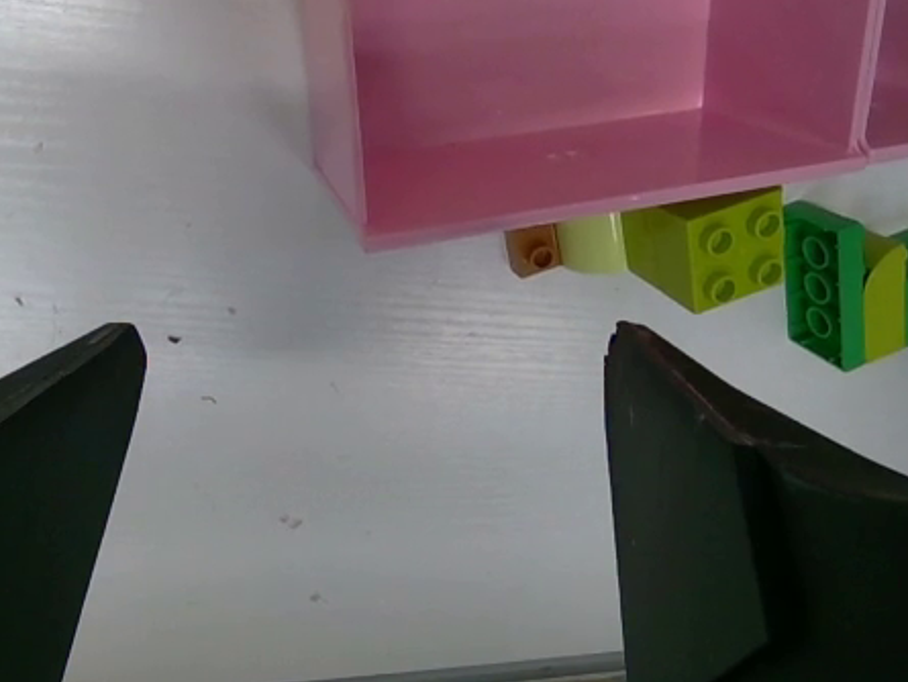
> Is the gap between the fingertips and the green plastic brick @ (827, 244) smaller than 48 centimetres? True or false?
true
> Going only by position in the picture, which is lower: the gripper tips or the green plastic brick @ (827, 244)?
the gripper tips
